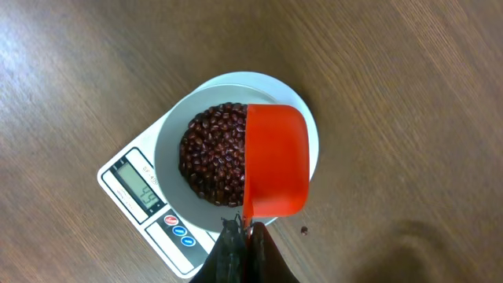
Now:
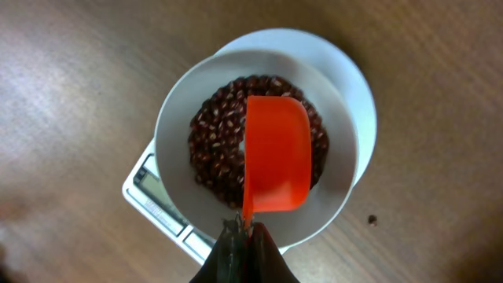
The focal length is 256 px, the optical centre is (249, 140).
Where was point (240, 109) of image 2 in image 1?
[224, 127]
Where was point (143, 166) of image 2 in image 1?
[124, 156]
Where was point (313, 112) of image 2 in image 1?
hidden
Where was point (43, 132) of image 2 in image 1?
[24, 107]
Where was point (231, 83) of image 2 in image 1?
[221, 105]
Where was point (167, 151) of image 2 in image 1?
[162, 146]
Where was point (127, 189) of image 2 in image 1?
[102, 175]
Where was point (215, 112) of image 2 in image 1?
[205, 125]
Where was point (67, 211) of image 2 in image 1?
[27, 188]
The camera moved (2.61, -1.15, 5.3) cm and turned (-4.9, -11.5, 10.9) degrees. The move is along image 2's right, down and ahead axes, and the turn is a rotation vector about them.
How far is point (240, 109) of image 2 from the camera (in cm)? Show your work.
In image 1: (224, 127)
Lens distortion: small
Corrected for the turn = (224, 127) rotated by (4.9, 11.5, -10.9) degrees = (271, 105)
Disparity in x = 271 - 240 = 31 px
Pixels from centre = 271 - 249 = 22 px
Depth = (focal length · move right - pixels from centre · move ahead) / disparity = (256 · 2.61 - 22 · 5.3) / 31 = (668.16 - 116.6) / 31 = 551.56 / 31 = 17.8 cm
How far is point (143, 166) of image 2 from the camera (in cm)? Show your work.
In image 1: (124, 156)
Lens distortion: small
Corrected for the turn = (124, 156) rotated by (4.9, 11.5, -10.9) degrees = (186, 151)
Disparity in x = 186 - 143 = 43 px
Pixels from centre = 186 - 249 = -63 px
Depth = (focal length · move right - pixels from centre · move ahead) / disparity = (256 · 2.61 - (-63) · 5.3) / 43 = (668.16 - (-333.9)) / 43 = 1002.06 / 43 = 23.3 cm
